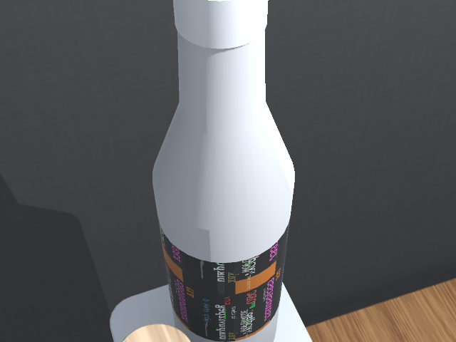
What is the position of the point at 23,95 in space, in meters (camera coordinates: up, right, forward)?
(0.039, -0.106, 0.309)

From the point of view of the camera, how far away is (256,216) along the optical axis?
23.2 centimetres

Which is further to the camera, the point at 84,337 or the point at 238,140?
the point at 84,337

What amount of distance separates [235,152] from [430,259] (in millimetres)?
470

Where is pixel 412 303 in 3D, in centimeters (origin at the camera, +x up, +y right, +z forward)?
(-13.8, 19.1, 62.0)

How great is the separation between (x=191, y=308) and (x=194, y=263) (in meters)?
0.045

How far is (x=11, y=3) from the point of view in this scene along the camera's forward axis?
0.270m

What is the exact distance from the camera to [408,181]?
1.626 ft

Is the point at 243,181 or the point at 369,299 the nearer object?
the point at 243,181

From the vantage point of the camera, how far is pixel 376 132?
432 mm

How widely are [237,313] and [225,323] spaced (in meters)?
0.011

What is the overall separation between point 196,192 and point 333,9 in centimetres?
16.3

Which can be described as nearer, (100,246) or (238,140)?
(238,140)

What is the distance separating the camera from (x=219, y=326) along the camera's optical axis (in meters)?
0.294

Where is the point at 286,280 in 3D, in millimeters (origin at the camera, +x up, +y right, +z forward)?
(-101, 54, 552)

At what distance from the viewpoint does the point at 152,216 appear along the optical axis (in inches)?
16.43

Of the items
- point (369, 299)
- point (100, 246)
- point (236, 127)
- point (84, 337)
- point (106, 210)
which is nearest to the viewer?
point (236, 127)

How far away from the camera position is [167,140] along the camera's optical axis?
0.761 feet

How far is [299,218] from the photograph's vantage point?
482mm

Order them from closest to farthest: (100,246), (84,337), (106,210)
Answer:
1. (106,210)
2. (100,246)
3. (84,337)

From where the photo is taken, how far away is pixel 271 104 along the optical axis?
37.4cm

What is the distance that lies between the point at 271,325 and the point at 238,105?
160 millimetres

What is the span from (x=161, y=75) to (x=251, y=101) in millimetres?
134
